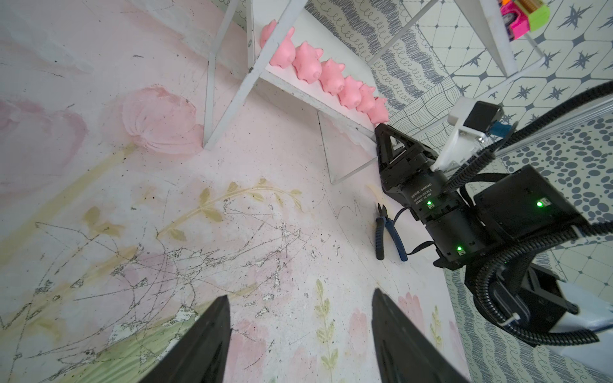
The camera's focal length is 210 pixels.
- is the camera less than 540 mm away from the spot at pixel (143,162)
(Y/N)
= Y
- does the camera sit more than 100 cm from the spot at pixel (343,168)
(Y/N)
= N
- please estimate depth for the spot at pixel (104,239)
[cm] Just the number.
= 21.9
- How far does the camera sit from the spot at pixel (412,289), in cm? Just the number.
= 55.0
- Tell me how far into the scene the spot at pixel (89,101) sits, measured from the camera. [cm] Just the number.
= 25.7
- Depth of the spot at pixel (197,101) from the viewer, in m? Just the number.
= 0.352
